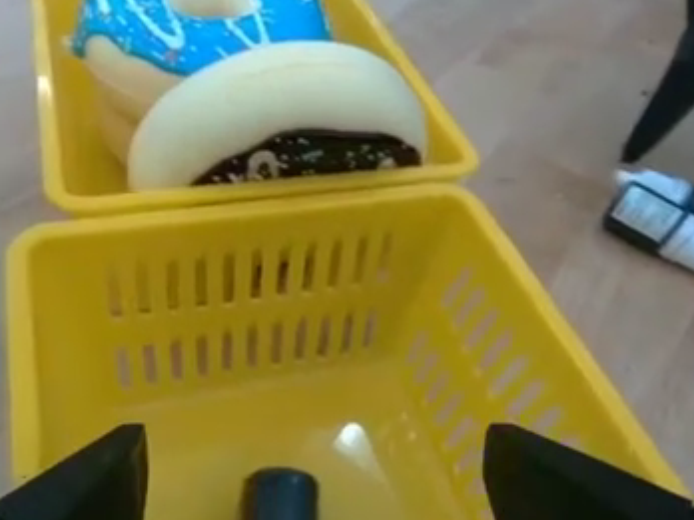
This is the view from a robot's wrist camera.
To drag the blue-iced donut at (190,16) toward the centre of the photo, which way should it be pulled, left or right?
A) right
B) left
A

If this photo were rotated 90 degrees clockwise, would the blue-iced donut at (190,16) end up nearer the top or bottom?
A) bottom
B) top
B

